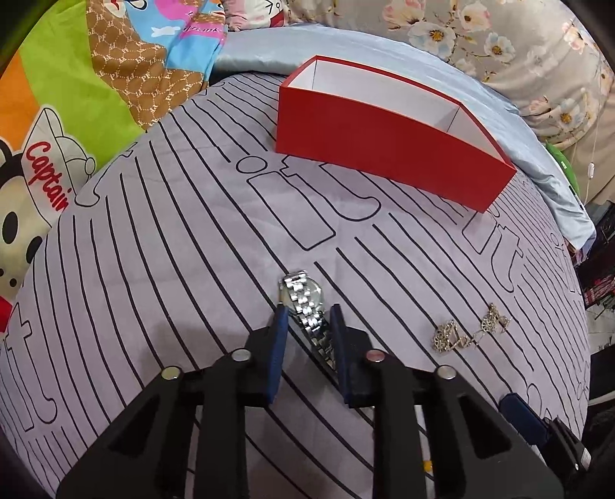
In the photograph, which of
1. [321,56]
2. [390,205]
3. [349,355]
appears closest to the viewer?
[349,355]

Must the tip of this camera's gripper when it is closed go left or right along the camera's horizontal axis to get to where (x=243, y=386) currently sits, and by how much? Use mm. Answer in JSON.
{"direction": "left", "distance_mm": 20}

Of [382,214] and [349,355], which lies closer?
[349,355]

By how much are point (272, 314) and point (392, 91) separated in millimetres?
331

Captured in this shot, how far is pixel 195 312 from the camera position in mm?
119

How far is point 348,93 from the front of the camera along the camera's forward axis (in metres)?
0.286

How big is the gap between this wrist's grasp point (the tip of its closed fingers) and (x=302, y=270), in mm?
25

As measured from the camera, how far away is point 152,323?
110 mm

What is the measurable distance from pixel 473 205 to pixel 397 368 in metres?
0.210

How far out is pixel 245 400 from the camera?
62 millimetres

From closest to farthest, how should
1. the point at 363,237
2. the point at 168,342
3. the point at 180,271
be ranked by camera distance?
the point at 168,342
the point at 180,271
the point at 363,237

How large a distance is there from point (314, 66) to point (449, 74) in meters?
0.817

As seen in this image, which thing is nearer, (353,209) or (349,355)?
(349,355)

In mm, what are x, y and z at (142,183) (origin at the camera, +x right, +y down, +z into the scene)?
(-138, -55, 157)

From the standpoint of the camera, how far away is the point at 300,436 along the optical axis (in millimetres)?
92

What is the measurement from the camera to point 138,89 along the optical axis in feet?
0.768

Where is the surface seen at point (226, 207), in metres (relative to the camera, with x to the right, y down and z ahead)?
(-0.057, -0.029, 0.158)

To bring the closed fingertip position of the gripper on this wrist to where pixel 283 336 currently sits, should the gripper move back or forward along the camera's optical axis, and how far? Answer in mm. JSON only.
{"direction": "back", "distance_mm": 29}

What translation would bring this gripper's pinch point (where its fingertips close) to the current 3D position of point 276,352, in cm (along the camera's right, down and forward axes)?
(-1.2, 0.6, -4.4)

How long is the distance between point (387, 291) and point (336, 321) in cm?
5.2

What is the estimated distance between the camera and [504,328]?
136 mm

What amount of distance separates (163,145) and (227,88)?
0.562ft

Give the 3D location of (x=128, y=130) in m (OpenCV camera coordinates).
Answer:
(-0.238, -0.158, 0.215)

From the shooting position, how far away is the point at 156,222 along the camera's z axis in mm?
143

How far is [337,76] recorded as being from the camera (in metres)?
0.267

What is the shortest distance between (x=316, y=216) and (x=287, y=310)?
0.238 feet

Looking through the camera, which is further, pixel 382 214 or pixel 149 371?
pixel 382 214
